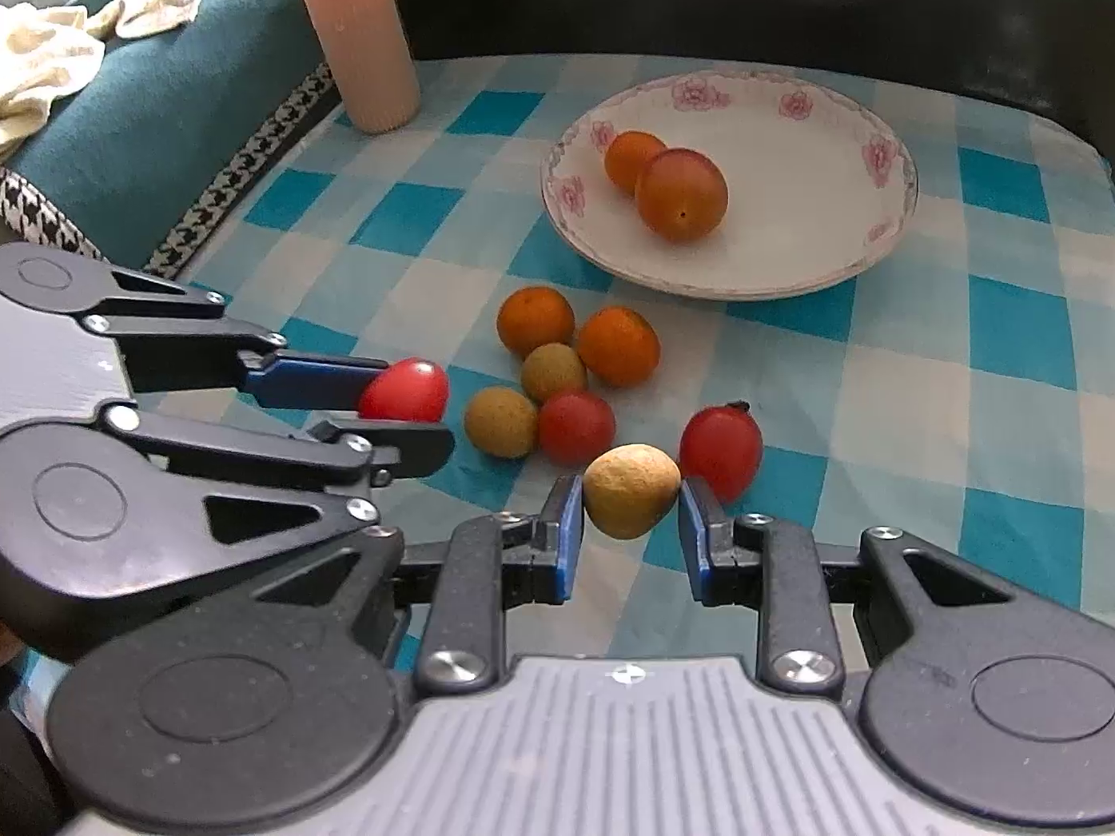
[request] What is the depth value of the small tan fruit located at <631, 483> (cm)? No need to be exact. Tell me briefly.
[reply] That's 14 cm.
[request] What distance separates the red cherry tomato located at <413, 390> from the small tan fruit located at <631, 483> (cm)? No need to be exact. Tell me briefly.
[reply] approx 8 cm
[request] What's the depth to the red cherry tomato located at <413, 390> (cm)? No need to be exact. Tell me briefly.
[reply] Maybe 18 cm.
